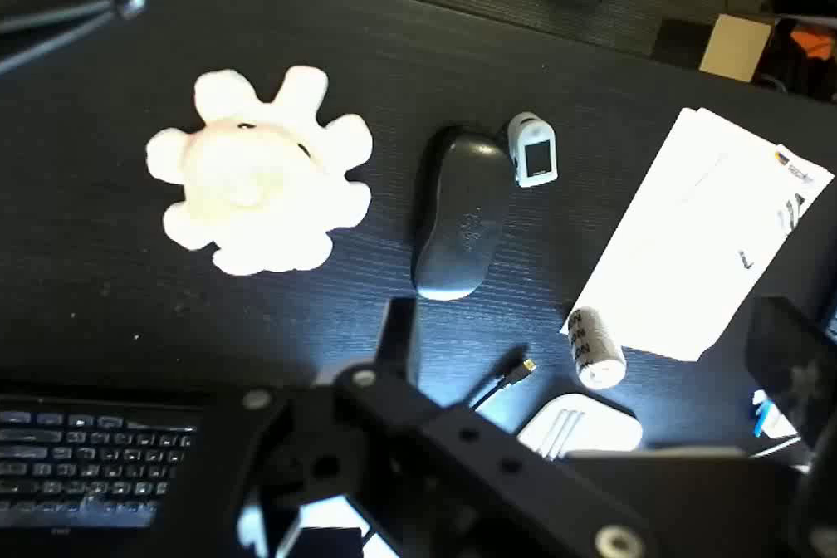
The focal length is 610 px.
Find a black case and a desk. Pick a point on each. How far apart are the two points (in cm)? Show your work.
Black case: at (462, 217), depth ≈ 54.9 cm
Desk: at (105, 309), depth ≈ 54.3 cm
Gap in the image plane ≈ 32.8 cm
Depth gap = 54.9 - 54.3 = 0.6 cm
Straight-line distance = sqrt(gap in the image plane^2 + depth gap^2) = sqrt(32.8^2 + 0.6^2) = 32.8 cm
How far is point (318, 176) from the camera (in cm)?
49.8
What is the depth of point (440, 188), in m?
0.53
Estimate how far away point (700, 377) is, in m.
0.83
